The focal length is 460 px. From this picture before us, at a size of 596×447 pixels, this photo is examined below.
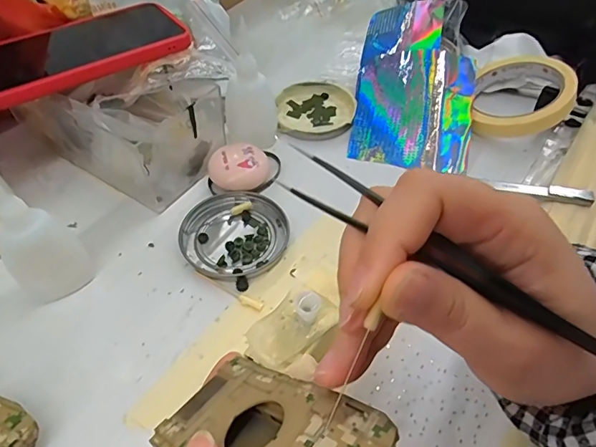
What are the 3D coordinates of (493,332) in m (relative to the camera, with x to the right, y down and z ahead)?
(0.062, 0.035, 0.145)

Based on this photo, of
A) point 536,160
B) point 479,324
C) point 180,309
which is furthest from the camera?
point 536,160

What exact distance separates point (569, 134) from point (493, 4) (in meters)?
0.167

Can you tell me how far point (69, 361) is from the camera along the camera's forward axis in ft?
0.927

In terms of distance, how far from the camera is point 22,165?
0.391 metres

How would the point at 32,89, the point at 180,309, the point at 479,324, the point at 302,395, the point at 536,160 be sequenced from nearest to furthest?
the point at 479,324
the point at 302,395
the point at 180,309
the point at 32,89
the point at 536,160

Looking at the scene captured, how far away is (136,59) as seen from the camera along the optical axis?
367mm

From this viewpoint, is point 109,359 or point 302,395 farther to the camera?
point 109,359

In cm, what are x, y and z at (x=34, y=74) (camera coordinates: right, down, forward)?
(-22.9, -12.9, 39.6)

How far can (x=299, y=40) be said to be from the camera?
0.548m

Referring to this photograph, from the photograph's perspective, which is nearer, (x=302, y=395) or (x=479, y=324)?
(x=479, y=324)

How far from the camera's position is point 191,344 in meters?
0.290

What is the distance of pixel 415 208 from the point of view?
13.8cm

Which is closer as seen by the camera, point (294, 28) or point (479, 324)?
point (479, 324)

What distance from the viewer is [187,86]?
0.380 meters

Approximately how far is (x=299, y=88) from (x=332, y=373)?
0.358 meters

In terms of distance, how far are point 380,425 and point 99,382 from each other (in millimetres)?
197

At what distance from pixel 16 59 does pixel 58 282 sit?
0.211 m

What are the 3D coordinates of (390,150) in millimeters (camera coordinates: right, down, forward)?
(82, -65, 405)

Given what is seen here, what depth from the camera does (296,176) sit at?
1.279 ft

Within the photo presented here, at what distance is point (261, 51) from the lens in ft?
1.891

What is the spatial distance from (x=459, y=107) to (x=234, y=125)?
0.203 meters

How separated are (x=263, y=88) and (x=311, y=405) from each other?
280 mm
